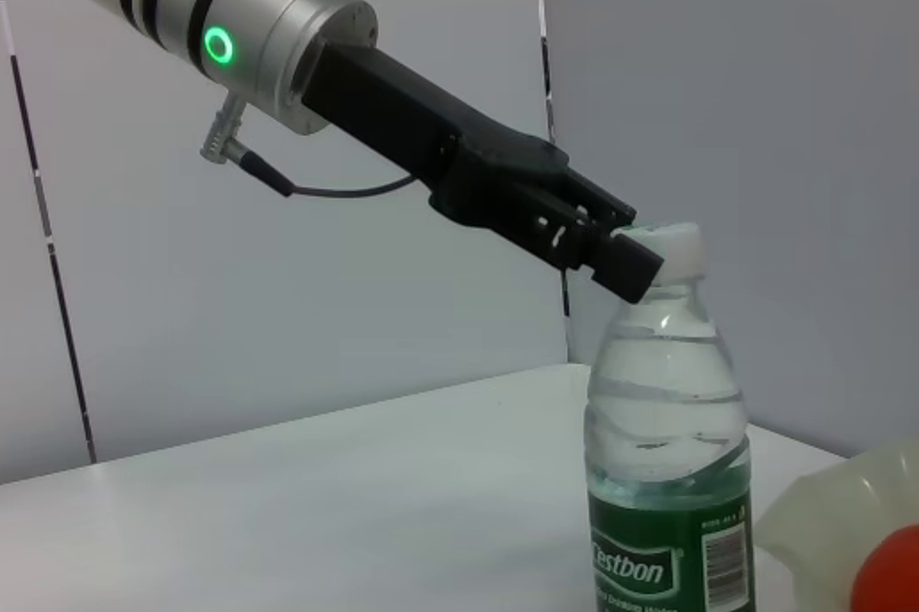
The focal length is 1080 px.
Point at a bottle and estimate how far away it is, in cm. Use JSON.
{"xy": [664, 420], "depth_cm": 37.0}
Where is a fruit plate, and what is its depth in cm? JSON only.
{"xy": [843, 509], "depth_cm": 46.2}
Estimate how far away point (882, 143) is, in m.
0.588
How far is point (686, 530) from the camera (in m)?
0.373
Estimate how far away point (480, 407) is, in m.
0.852
